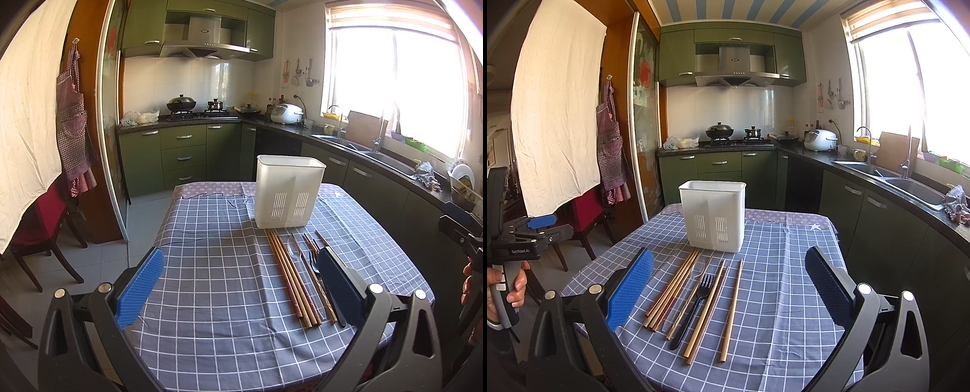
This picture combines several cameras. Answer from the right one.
Out of the checked apron at 610,151 and the point at 688,143, closest to the camera is the checked apron at 610,151.
Of the point at 664,142 and the steel hood at 735,69, the one farther from the camera is the point at 664,142.
In camera coordinates, the point at 669,301 has a depth of 0.29 m.
The point at 876,271 and the point at 695,135 differ in depth, and the closer of them is the point at 876,271.
Given the point at 670,73 and the point at 735,83, the farther one from the lens is the point at 735,83.
From the look of it, the stove at 737,141 is 2.07 m from the camera.
As the crow flies, the checked apron at 610,151 to the steel hood at 735,69 is 1.62 m.
